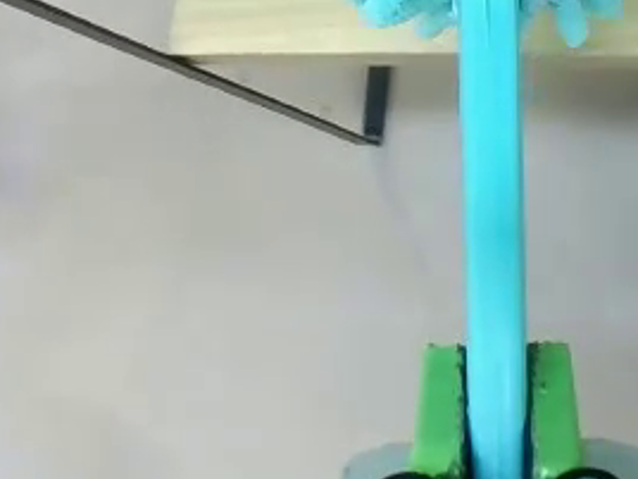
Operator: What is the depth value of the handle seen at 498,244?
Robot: approximately 124 millimeters
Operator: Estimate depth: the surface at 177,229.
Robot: approximately 496 millimeters
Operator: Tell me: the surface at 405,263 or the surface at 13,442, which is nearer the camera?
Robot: the surface at 405,263
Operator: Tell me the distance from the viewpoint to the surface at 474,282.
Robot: approximately 125 millimeters
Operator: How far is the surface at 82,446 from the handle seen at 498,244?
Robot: approximately 459 millimeters
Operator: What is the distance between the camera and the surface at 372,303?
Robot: approximately 432 millimeters
